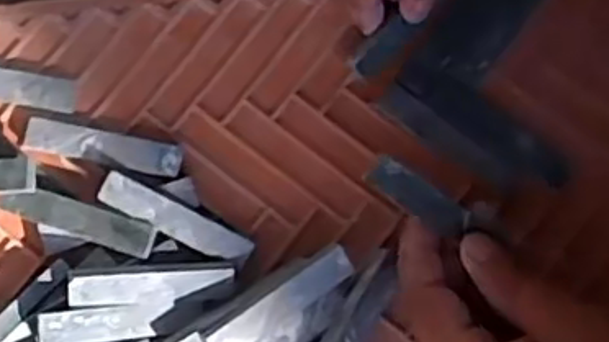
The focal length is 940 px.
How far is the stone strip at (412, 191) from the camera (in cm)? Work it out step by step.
Edges: (375, 164), (466, 231)
Physical span ≈ 4.1 cm
Span in pixels = √((466 − 375)² + (231 − 164)²) = 113 px
Distance = focal length × physical span / span in pixels = 940 × 4.1 / 113 = 34.1 cm
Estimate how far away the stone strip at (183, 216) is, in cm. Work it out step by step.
Edges: (103, 182), (248, 257)
Physical span ≈ 6.4 cm
Span in pixels = √((248 − 103)² + (257 − 182)²) = 163 px
Distance = focal length × physical span / span in pixels = 940 × 6.4 / 163 = 36.9 cm
